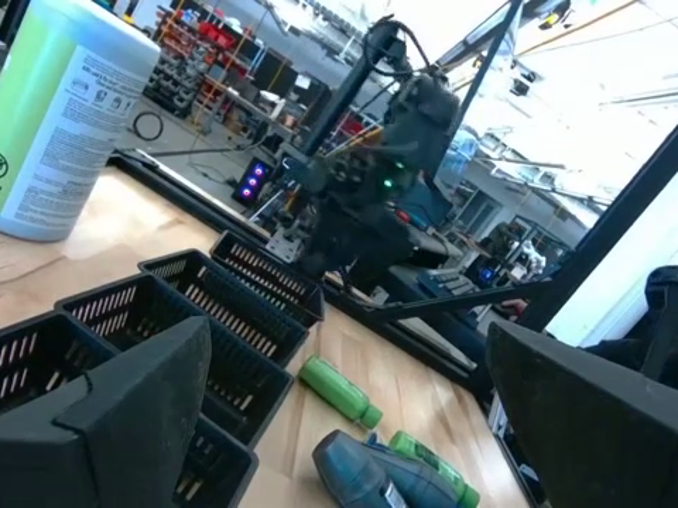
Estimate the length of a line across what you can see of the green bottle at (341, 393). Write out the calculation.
Actual size ≈ 10.1 cm
Edge pixels: (305, 364), (376, 422)
Size in pixels = √((376 − 305)² + (422 − 364)²) = 92 px
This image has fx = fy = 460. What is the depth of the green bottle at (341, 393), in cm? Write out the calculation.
Depth = focal length × actual size / size in pixels = 460 × 10.1 / 92 = 50.5 cm
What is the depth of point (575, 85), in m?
4.223
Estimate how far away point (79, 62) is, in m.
0.373
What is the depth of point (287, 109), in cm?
449.6
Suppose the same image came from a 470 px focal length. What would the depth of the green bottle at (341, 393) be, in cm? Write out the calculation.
Depth = focal length × actual size / size in pixels = 470 × 10.1 / 92 = 51.6 cm
